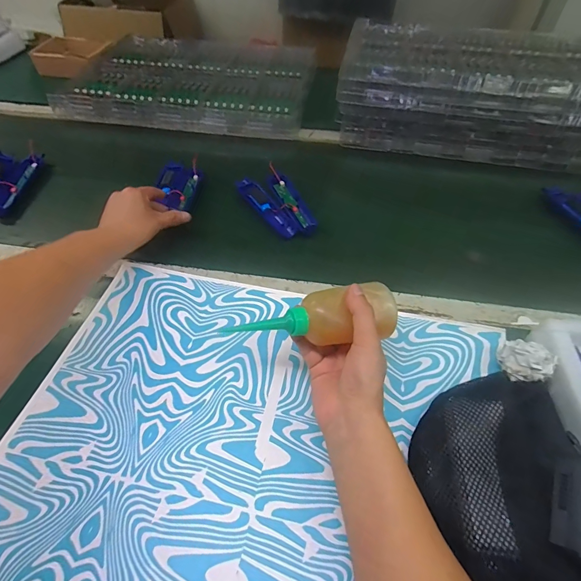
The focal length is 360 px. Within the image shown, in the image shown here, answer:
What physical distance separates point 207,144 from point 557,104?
66.9 centimetres

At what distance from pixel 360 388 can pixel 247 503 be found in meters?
0.16

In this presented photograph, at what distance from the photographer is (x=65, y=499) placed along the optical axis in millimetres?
346

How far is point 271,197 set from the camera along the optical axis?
629 mm

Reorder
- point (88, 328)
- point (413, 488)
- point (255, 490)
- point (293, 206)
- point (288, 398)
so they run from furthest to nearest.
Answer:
point (293, 206) → point (88, 328) → point (288, 398) → point (255, 490) → point (413, 488)

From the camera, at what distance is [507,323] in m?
0.49

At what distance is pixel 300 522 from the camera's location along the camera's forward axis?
13.30 inches

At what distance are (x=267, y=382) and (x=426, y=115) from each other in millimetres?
599

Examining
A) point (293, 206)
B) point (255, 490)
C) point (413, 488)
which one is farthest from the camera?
point (293, 206)

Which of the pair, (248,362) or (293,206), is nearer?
(248,362)

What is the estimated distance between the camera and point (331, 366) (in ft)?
1.27

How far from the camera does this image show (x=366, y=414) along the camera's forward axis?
315 mm

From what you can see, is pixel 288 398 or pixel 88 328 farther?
pixel 88 328

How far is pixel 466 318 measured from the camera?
1.600 feet

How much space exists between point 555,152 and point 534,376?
533 millimetres

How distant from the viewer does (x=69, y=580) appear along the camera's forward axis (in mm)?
309

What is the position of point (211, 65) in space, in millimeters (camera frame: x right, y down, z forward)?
(-205, -583, 931)

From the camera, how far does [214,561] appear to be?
1.052ft

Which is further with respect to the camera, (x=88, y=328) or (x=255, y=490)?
(x=88, y=328)

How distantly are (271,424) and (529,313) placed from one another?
0.39 m

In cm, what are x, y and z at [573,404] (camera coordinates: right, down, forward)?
(29.7, 11.9, 37.7)

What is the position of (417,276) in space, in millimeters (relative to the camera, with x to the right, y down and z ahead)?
(204, -23, 578)

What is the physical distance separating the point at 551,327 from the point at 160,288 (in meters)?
0.50
